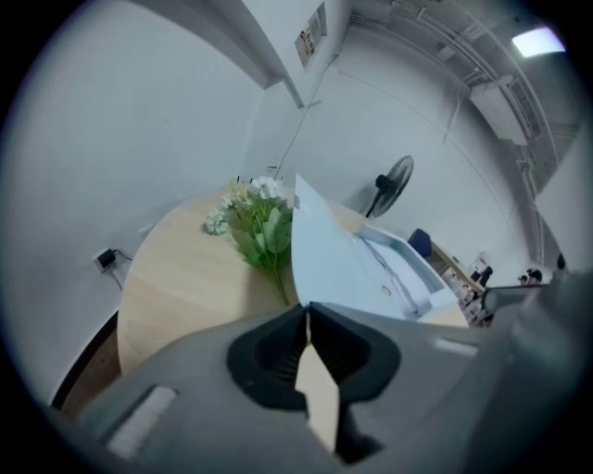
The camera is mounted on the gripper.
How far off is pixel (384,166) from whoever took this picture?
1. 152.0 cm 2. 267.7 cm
1. 152.0 cm

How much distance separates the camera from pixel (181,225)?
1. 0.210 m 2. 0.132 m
1. 0.210 m

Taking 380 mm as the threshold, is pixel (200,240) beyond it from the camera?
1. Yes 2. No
2. No

